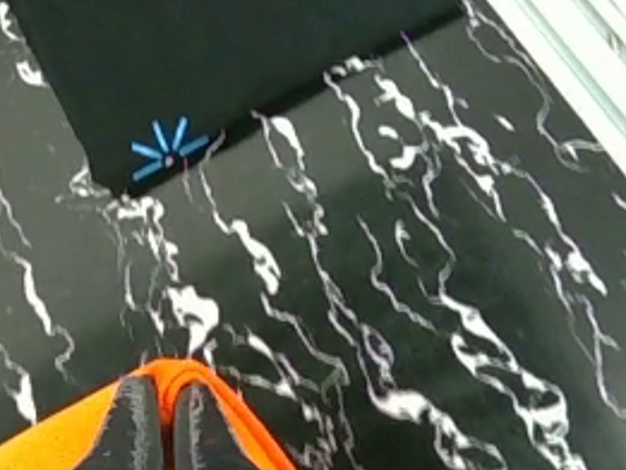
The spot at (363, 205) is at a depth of fifty-nine centimetres.
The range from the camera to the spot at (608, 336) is fifty-five centimetres.
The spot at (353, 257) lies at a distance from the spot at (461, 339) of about eight centimetres.
